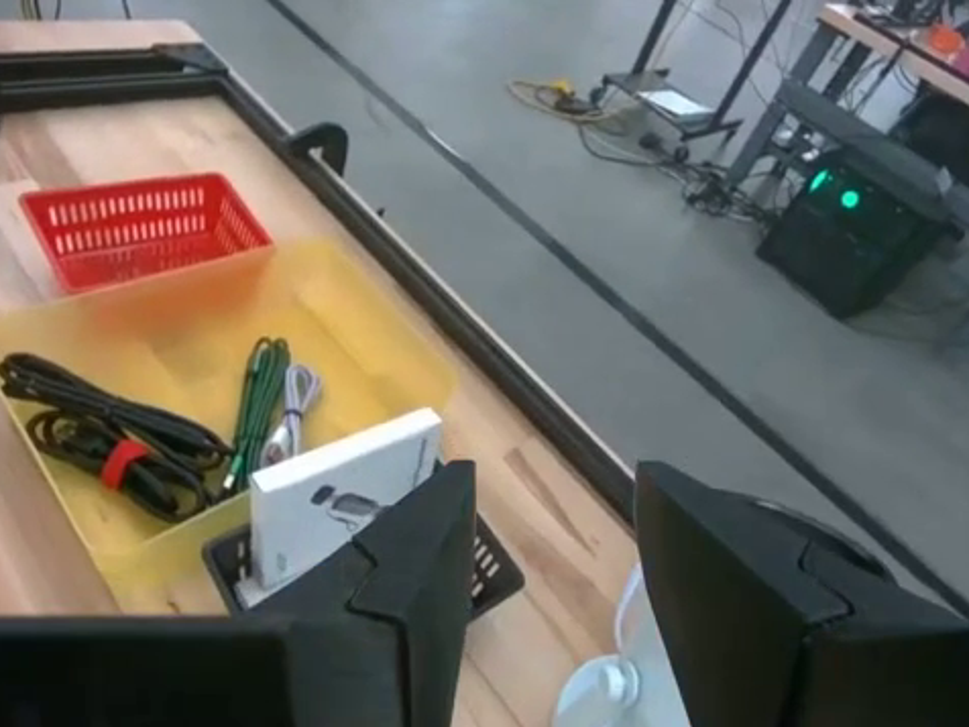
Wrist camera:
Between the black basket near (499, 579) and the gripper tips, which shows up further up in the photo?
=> the gripper tips
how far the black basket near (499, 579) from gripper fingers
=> 32.5 cm
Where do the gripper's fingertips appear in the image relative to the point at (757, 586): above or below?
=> above
